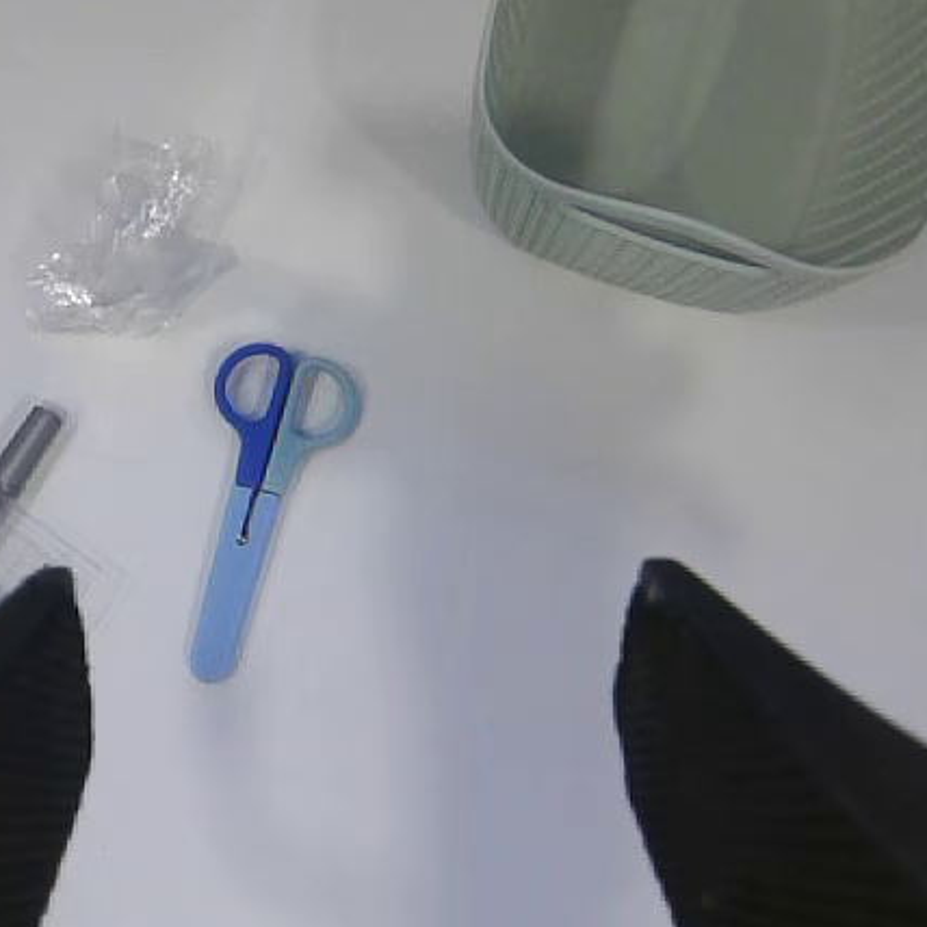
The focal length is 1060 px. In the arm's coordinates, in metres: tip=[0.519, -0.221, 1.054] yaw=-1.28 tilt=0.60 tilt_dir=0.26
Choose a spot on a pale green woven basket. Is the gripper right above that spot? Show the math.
Pale green woven basket: pixel (746, 87)
Where the gripper would land: (318, 565)
Error right in the image ≈ 0.175 m
Error up in the image ≈ 0.191 m
Image right, in the arm's axes = (cos(yaw), sin(yaw)) = (cos(-1.28), sin(-1.28)) = (0.287, -0.958)
Image up, in the arm's axes = (-sin(yaw), cos(yaw)) = (0.958, 0.287)
Move = error right × image right + error up × image up = 0.175 × (0.287, -0.958) + 0.191 × (0.958, 0.287) = (0.233, -0.113) m
Goal = tip + move = (0.519, -0.221) + (0.233, -0.113) = (0.752, -0.334) m
Length of the move = √(0.233² + (-0.113)²) = 0.259 m
Lined up (within 0.02 m)? 0.259 ≥ 0.02, so no
